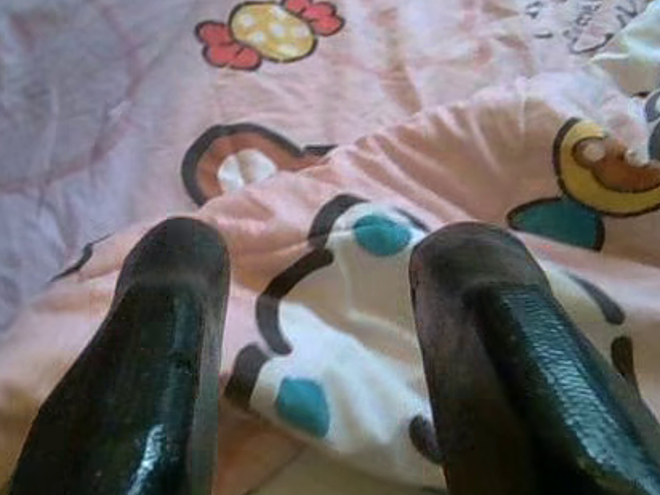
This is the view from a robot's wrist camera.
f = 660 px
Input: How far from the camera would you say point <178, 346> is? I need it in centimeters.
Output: 6.7 cm.
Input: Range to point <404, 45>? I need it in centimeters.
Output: 49.9 cm.
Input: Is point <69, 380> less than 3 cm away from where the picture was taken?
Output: No.
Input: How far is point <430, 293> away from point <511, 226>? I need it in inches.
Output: 11.1 in.
